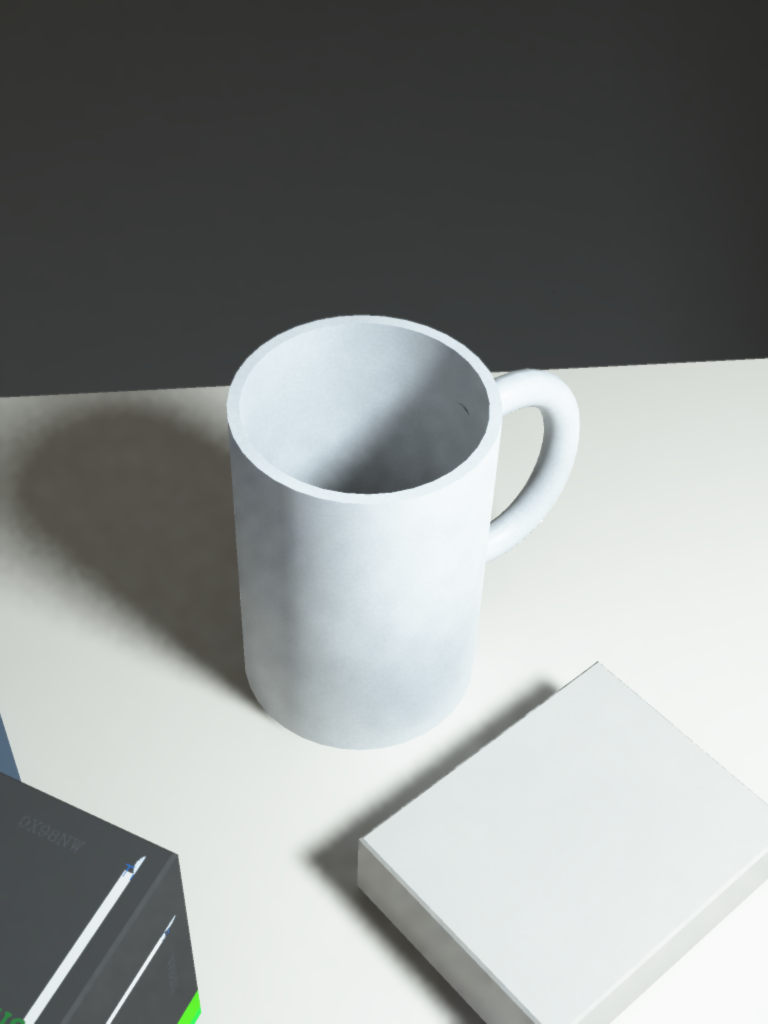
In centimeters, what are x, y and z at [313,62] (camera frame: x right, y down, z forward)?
(-8.9, -57.0, 187.3)

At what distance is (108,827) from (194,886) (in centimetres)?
8.3

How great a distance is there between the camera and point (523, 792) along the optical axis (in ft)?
1.205

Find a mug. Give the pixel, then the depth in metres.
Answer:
(384, 564), 0.347 metres

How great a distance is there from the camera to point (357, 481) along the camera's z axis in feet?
1.367

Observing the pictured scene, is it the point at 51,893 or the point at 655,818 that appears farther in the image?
the point at 655,818

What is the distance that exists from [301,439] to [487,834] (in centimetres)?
11.5

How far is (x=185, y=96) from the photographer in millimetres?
1811

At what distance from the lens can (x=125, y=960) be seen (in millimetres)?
288

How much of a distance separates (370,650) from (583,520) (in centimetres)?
11.8

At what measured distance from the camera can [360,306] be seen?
5.068ft

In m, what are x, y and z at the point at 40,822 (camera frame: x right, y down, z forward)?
(-0.069, 0.063, 0.298)

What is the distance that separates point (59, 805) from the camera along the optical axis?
301 mm

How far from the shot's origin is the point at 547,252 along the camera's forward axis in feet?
5.303

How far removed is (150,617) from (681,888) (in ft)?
0.563

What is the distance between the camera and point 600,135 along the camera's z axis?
177.6 centimetres

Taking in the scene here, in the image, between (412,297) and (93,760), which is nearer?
(93,760)

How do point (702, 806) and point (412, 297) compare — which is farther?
point (412, 297)
